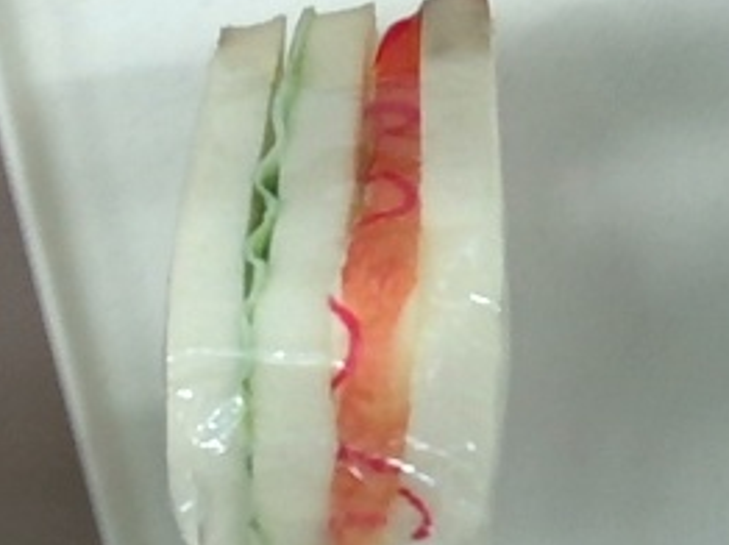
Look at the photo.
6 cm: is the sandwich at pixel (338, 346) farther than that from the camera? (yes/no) yes
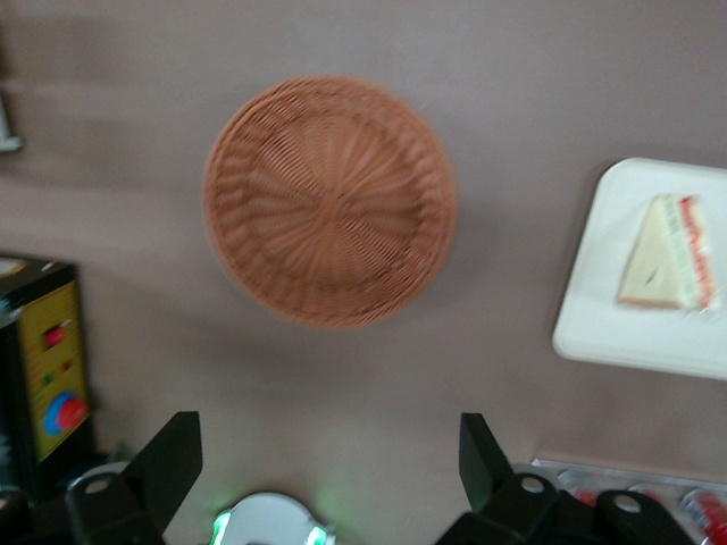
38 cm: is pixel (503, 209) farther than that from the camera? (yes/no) yes
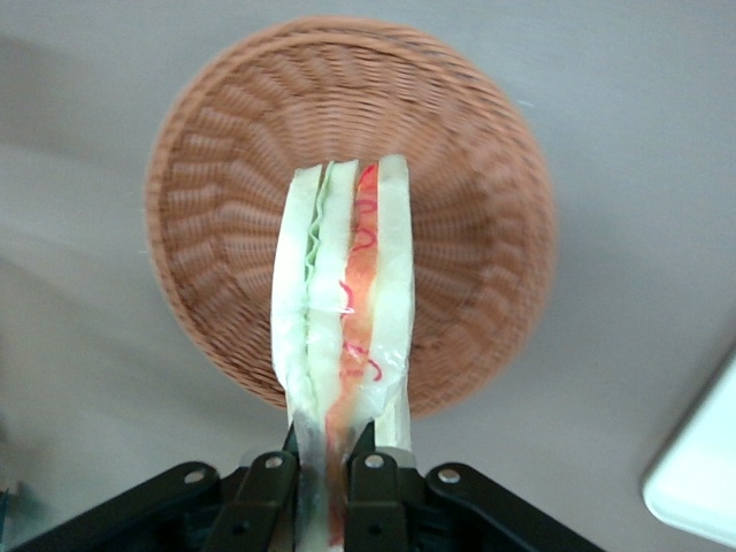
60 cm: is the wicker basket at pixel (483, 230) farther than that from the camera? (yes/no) no
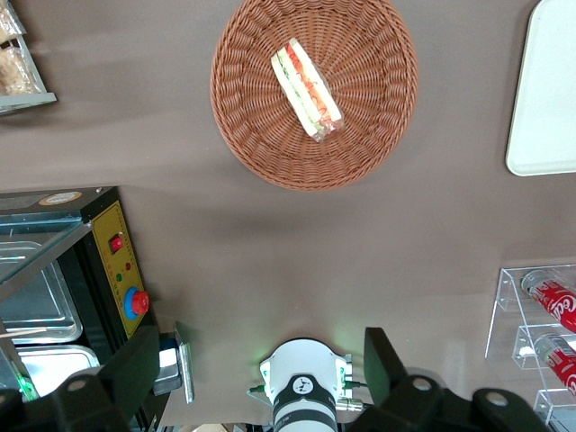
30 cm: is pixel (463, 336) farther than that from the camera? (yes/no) yes
